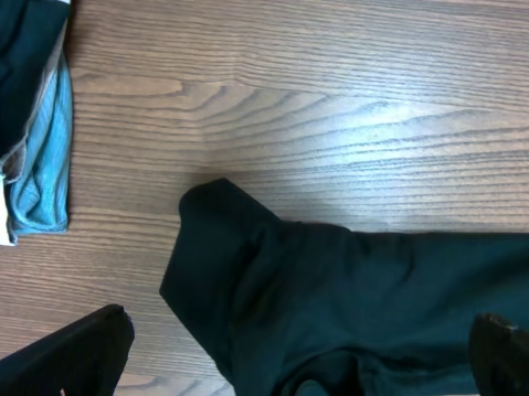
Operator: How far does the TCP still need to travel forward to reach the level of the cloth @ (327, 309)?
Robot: 17.8cm
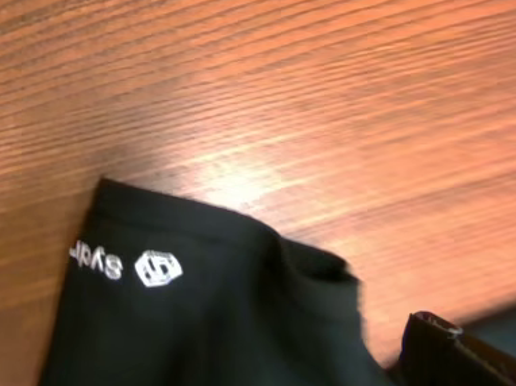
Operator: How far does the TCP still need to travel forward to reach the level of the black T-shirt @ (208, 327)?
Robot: 7.4cm
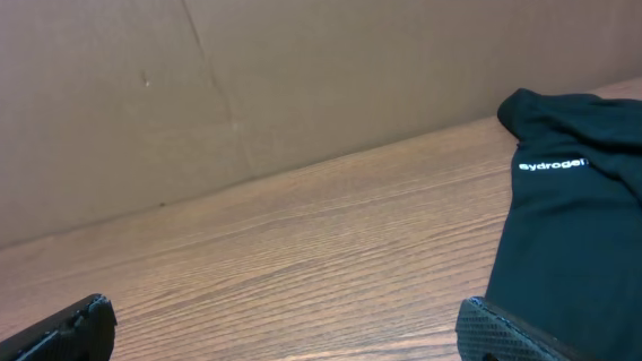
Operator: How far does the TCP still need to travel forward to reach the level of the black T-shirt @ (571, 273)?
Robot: 16.2cm
